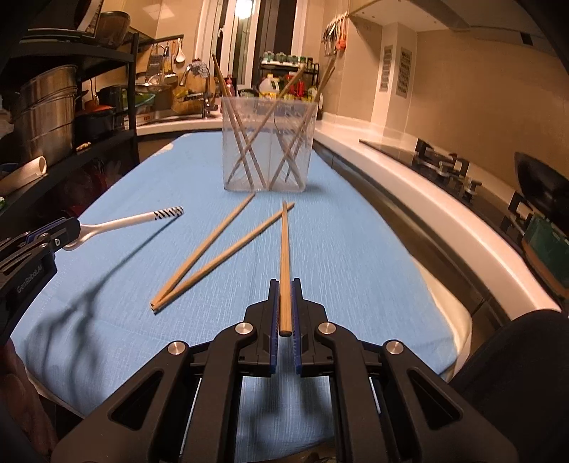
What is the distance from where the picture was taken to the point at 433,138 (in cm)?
79.9

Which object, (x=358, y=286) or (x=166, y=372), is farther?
(x=358, y=286)

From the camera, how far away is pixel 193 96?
42.19 inches

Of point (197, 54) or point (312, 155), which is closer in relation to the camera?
point (312, 155)

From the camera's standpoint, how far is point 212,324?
5.96 inches

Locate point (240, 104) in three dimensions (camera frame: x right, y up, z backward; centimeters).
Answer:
(-6.7, 19.5, -28.7)

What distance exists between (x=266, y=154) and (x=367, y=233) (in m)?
0.199

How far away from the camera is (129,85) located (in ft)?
2.042

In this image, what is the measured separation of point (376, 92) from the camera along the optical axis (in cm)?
96.6

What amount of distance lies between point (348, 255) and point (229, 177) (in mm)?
232

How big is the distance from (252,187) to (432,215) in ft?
0.971

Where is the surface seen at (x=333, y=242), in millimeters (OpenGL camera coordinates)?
(59, -10, -259)

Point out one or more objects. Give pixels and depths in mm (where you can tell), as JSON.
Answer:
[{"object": "clear plastic utensil holder", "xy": [269, 142]}, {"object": "gas hob", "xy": [445, 167], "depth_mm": 377}, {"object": "wooden chopstick", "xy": [285, 249]}]

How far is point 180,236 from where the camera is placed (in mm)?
241

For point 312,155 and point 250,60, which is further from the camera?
point 250,60

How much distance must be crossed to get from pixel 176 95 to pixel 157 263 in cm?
144.5

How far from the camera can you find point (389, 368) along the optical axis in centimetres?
5.7

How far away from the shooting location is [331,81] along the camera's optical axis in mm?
1045
